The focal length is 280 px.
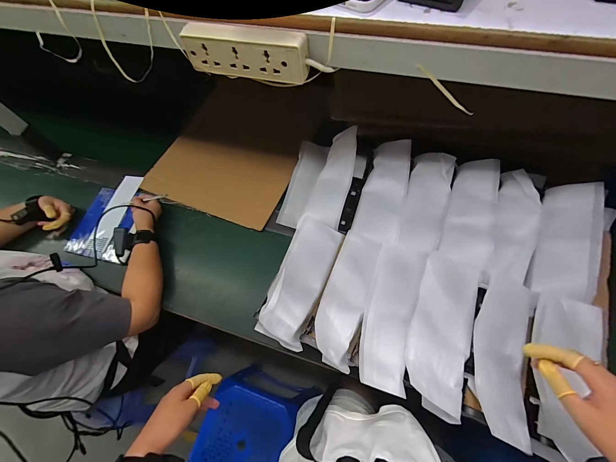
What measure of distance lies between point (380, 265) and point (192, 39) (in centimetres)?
46.4

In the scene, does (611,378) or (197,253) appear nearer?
(611,378)

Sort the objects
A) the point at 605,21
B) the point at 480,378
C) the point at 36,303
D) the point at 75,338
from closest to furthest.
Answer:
the point at 605,21
the point at 480,378
the point at 36,303
the point at 75,338

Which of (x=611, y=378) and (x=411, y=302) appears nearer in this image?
(x=611, y=378)

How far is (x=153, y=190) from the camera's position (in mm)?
826

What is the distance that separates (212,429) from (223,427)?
1.17 inches

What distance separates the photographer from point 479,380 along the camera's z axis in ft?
1.326

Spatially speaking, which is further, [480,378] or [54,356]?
[54,356]

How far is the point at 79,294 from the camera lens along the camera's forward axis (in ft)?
2.186

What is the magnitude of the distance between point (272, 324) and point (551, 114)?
0.683 meters

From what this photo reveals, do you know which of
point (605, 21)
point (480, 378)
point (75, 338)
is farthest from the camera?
point (75, 338)

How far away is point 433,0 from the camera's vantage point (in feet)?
1.015

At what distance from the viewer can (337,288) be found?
516 millimetres

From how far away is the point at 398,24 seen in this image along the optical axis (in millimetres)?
309

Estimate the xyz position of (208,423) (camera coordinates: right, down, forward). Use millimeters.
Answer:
(-292, 566, 818)

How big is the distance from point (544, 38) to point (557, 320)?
0.430m

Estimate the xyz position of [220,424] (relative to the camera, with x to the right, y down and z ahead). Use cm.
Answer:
(-25.6, 56.8, 82.0)

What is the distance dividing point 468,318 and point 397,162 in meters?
0.348

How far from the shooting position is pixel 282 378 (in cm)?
124.3

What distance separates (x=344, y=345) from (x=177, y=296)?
45.4 cm

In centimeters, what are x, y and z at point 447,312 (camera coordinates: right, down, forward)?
(24.2, 14.2, 48.4)

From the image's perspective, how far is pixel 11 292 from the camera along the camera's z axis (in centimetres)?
52.0

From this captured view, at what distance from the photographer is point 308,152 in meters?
0.754
